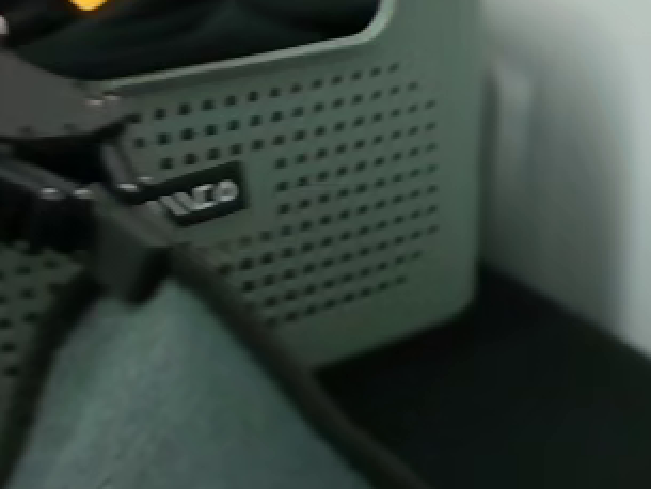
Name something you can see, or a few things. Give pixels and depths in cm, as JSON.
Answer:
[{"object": "box", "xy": [291, 176], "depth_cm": 55.9}]

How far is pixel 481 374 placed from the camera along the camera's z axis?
0.613 metres

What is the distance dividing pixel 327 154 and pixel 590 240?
0.185 m

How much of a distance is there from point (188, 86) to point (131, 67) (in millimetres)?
23

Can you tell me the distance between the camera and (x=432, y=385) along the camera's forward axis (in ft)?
1.986

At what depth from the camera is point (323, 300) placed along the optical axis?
0.591m

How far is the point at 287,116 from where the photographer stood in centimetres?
54.8

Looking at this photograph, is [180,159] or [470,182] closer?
[180,159]

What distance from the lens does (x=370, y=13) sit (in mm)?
569

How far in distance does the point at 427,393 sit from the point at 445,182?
0.101 metres

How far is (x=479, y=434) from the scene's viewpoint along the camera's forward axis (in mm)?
562

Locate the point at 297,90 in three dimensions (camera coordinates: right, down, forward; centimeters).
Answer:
(-1.1, -6.4, 54.8)

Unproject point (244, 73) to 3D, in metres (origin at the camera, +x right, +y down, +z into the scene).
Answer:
(-0.032, -0.069, 0.530)

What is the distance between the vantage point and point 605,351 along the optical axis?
0.634m

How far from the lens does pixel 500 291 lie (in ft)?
2.293

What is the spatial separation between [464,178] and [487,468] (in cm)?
15.1
